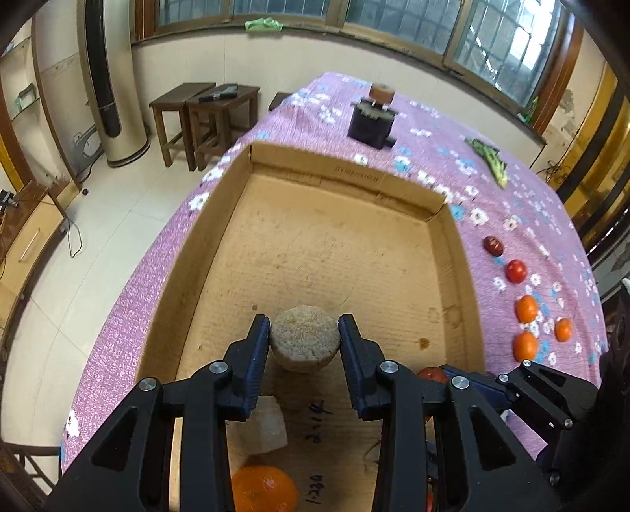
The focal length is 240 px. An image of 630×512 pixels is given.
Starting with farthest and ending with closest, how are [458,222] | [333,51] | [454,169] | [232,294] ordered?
[333,51]
[454,169]
[458,222]
[232,294]

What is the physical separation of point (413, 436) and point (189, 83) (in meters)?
1.728

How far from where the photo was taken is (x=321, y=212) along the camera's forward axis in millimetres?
212

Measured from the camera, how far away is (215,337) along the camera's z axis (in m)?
0.139

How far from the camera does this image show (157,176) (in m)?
1.276

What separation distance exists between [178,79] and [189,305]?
1.729 m

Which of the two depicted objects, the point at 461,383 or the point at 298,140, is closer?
the point at 461,383

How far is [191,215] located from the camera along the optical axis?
7.69 inches

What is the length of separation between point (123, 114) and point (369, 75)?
152.9cm

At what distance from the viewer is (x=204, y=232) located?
5.97 inches

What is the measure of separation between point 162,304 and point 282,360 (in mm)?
69

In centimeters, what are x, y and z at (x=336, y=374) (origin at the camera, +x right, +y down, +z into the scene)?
(2.1, 7.2, 13.9)

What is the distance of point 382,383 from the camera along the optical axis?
0.073 meters

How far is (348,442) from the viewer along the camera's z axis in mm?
115

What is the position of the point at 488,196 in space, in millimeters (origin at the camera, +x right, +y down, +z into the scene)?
(310, -104, 311)

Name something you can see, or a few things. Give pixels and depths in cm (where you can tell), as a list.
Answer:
- brown roll [382, 94]: 25.3 cm
- flowered tablecloth [512, 205]
- pale block [262, 427]: 9.5 cm
- cardboard tray [347, 177]: 21.5 cm
- green vegetable [488, 157]: 38.0 cm
- round beige fruit [305, 337]: 10.9 cm

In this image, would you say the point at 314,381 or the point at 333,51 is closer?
the point at 314,381

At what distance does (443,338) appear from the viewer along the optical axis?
16.9 cm
